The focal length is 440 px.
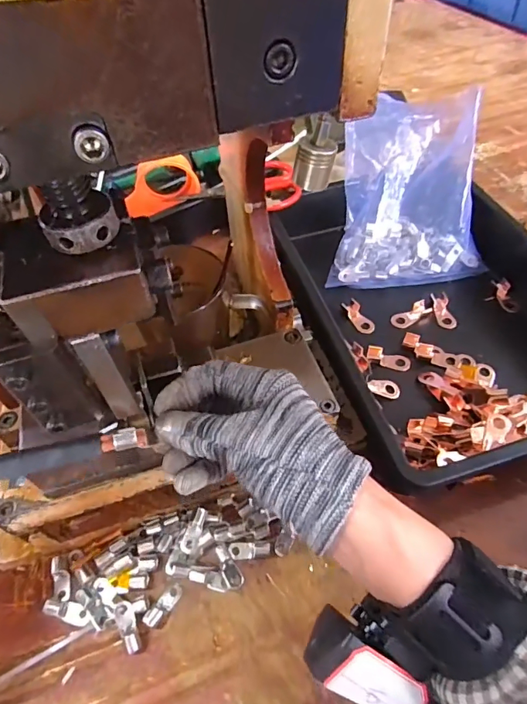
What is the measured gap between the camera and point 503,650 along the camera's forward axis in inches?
7.65

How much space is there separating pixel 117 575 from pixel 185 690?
0.090 meters

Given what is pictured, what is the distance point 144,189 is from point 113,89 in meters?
0.437

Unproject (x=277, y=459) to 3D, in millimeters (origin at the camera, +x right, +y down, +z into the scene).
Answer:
(7, 52, 214)

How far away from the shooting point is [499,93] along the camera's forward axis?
0.801 meters

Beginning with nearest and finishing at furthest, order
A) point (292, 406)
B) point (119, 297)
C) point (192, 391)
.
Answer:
point (119, 297)
point (292, 406)
point (192, 391)

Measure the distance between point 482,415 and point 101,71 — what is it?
0.376 metres

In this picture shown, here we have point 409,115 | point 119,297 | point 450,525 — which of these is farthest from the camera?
point 409,115

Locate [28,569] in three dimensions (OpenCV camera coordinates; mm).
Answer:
(-178, 165, 336)

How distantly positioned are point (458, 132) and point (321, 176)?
25.8 centimetres

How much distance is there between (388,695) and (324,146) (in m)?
0.309

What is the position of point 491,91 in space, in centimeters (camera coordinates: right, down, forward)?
(41.3, -47.1, 80.4)

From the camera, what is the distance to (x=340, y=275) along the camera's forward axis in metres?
0.504

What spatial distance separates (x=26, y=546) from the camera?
13.10 inches

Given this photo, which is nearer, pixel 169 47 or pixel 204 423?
pixel 169 47

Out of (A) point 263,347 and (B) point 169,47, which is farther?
(A) point 263,347

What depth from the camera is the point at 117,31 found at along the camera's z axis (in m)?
0.125

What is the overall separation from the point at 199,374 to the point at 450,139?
1.289 ft

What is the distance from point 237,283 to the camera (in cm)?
50.8

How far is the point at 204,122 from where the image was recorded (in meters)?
0.151

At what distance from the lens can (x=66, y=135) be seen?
140 mm

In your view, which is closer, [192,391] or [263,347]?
[192,391]

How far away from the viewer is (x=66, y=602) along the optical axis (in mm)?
322
